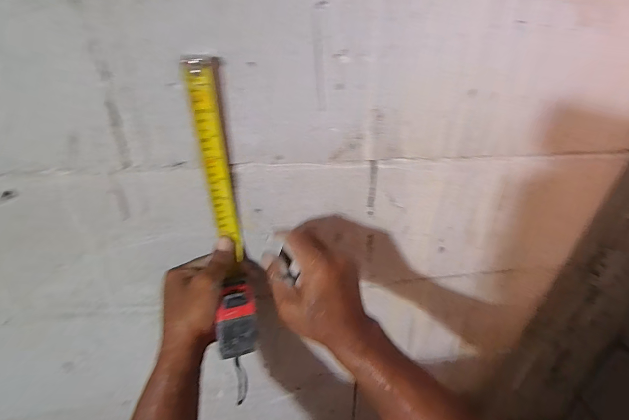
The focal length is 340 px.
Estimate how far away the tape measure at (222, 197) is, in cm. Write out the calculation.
Edges: (195, 55), (242, 404)
Actual size ≈ 37.6 cm
Size in pixels = √((242 - 195)² + (404 - 55)²) = 352 px
Distance = focal length · actual size / size in pixels = 340 · 37.6 / 352 = 36.3 cm
